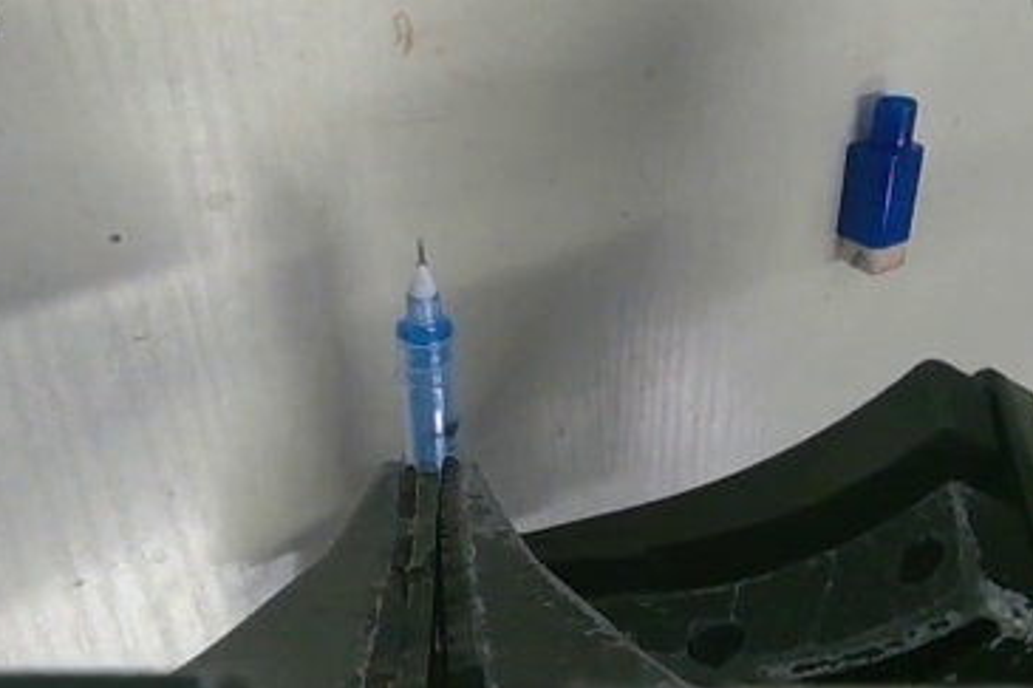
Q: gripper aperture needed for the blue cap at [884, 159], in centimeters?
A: 1.5 cm
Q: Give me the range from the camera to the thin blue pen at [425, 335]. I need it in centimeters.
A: 16.7 cm
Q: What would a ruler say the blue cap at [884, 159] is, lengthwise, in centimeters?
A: 3.4 cm
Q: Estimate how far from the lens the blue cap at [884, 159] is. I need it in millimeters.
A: 246 mm
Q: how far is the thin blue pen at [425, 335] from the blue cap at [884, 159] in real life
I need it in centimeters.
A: 13.4 cm
